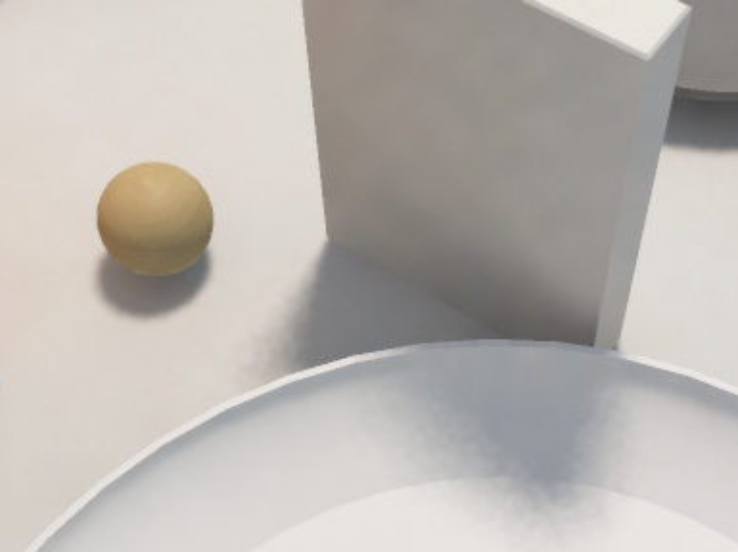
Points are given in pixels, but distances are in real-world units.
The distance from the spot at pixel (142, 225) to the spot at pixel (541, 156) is 0.12 m.
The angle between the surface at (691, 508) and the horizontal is 23 degrees.
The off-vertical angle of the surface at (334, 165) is 0 degrees.
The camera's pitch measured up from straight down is 36 degrees.
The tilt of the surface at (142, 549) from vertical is 58 degrees.
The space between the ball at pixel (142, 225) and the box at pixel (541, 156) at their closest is 0.03 m.
